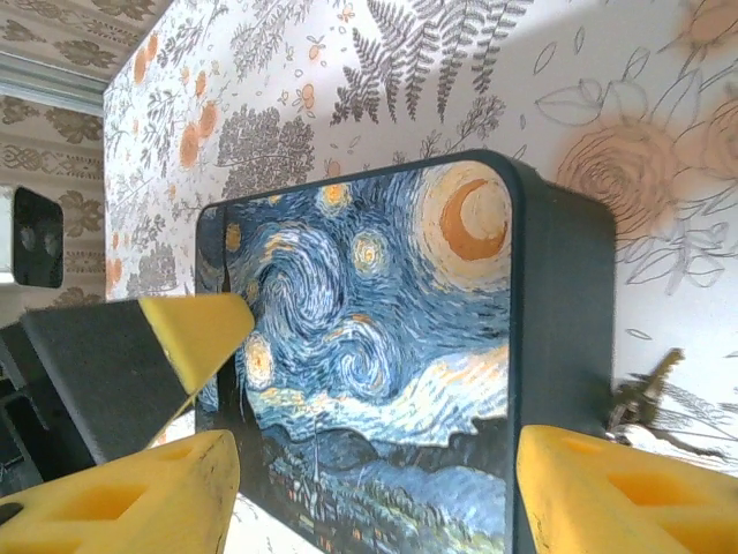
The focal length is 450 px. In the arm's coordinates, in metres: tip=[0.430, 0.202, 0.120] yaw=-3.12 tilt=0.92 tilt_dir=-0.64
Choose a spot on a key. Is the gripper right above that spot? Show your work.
Key: at (641, 397)
Going straight down, the gripper lands at: (461, 421)
Error right in the picture ≈ 0.021 m
Error up in the picture ≈ -0.002 m
Picture right, in the arm's axes = (cos(yaw), sin(yaw)) = (cos(-3.12), sin(-3.12)) = (-1.000, -0.022)
Picture up, in the arm's axes = (-sin(yaw), cos(yaw)) = (0.022, -1.000)
Move = error right * picture right + error up * picture up = 0.021 * (-1.000, -0.022) + (-0.002) * (0.022, -1.000) = (-0.021, 0.002) m
Target = tip + move = (0.430, 0.202) + (-0.021, 0.002) = (0.409, 0.204) m
Distance to move = sqrt((-0.021)^2 + 0.002^2) = 0.021 m
Lined up (within 0.02 m)? 0.021 >= 0.02, so no
